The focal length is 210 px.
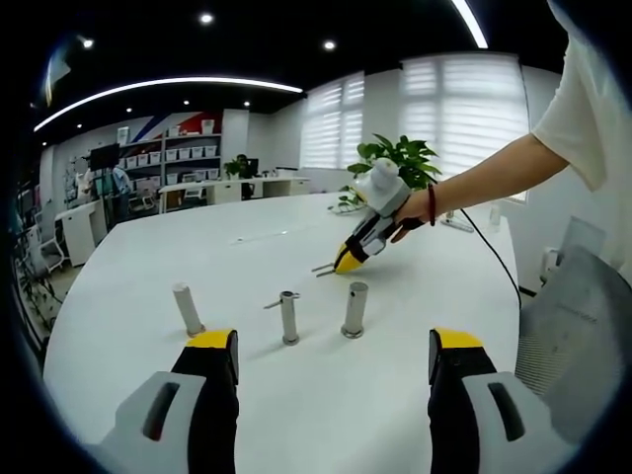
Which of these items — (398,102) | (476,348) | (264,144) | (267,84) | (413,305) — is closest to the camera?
(476,348)

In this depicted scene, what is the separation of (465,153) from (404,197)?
230.2 cm

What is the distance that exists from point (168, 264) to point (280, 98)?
5.525m

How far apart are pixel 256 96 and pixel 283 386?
587.5 centimetres

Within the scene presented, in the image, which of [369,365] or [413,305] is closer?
[369,365]

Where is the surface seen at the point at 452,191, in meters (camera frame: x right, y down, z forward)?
(0.180, -0.073, 0.264)

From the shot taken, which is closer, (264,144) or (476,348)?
(476,348)

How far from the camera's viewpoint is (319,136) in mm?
3717

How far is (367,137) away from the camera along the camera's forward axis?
2.861 meters

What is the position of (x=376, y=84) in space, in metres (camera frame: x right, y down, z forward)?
(0.716, -2.416, 2.506)

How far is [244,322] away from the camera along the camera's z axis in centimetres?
22.8

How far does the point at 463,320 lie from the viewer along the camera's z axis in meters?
0.238

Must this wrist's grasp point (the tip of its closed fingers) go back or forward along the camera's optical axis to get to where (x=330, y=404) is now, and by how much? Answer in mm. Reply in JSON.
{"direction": "forward", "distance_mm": 22}

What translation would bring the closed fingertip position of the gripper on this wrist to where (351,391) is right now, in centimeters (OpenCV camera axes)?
(1.5, 7.7, 3.6)

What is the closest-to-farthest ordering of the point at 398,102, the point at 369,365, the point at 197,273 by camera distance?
the point at 369,365 < the point at 197,273 < the point at 398,102

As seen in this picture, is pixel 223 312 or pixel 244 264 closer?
pixel 223 312

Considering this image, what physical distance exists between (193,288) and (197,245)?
20.4cm

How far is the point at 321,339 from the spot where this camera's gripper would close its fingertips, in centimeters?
11.4

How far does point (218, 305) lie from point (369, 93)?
347.3 cm

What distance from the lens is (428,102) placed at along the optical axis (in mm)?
2023

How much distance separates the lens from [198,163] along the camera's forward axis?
13.214ft

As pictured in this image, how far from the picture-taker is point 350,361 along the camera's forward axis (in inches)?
7.32

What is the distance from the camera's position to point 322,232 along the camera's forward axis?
0.588 metres

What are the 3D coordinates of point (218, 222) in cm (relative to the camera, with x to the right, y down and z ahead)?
(-37.8, -6.1, 63.3)

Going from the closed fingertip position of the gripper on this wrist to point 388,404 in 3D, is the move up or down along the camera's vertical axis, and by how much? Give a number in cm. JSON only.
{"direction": "down", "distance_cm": 8.5}

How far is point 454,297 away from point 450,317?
0.060 m

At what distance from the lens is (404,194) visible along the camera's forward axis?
295 mm
